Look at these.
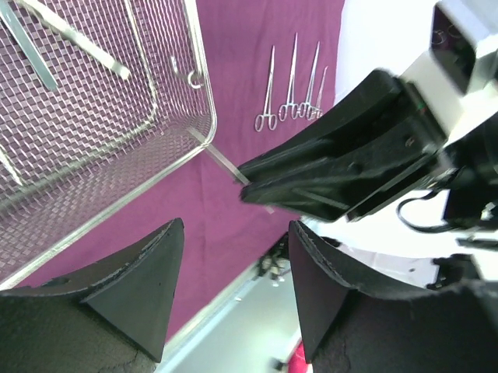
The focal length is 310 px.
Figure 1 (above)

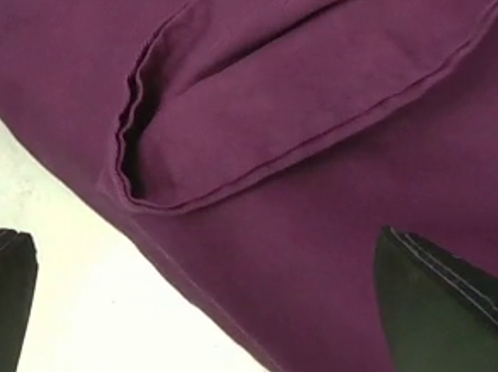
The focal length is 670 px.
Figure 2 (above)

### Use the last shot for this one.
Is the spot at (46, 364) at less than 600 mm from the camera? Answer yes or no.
Yes.

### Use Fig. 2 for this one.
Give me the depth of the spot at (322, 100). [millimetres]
187 mm.

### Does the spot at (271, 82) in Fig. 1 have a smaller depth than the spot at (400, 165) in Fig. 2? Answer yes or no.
No.

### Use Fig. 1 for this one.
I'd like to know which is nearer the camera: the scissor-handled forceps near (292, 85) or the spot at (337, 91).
The scissor-handled forceps near (292, 85).

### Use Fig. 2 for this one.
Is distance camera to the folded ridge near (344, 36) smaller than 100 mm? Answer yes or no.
No.

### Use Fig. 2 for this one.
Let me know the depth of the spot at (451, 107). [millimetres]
198 mm.

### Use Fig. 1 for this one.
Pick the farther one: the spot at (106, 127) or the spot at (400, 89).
The spot at (106, 127).

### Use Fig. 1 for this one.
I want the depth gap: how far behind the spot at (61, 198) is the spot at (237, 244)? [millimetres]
295 mm.

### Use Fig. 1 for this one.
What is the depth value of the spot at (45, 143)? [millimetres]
246 mm.

